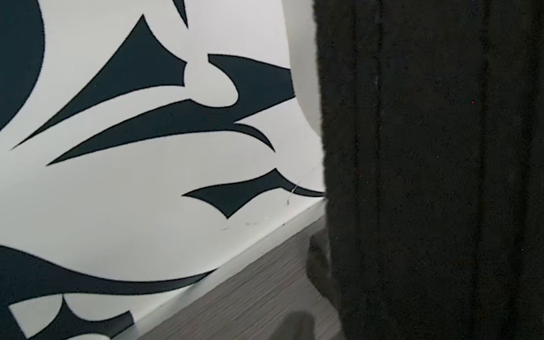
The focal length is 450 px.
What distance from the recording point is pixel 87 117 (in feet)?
1.239

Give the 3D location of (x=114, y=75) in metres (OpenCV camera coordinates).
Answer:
(-0.108, -0.068, 0.371)

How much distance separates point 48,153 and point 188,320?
17.8 centimetres

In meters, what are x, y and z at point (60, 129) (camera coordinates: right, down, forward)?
(-0.140, -0.032, 0.373)

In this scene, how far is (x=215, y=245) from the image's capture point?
50.4 centimetres

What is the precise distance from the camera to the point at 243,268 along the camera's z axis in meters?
0.503

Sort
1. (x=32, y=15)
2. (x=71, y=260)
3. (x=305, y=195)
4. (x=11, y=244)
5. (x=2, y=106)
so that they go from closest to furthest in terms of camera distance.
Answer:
1. (x=32, y=15)
2. (x=2, y=106)
3. (x=11, y=244)
4. (x=71, y=260)
5. (x=305, y=195)

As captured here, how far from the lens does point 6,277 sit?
0.406m

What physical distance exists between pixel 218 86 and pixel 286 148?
4.37 inches

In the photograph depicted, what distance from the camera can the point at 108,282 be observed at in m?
0.454

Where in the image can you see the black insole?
(446, 44)

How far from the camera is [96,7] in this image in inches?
13.43

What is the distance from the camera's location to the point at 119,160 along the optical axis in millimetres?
408

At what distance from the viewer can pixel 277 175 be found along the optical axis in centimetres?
50.9

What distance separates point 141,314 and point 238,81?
0.217m

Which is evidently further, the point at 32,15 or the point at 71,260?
the point at 71,260

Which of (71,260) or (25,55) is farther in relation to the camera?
(71,260)

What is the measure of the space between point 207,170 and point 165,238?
65mm
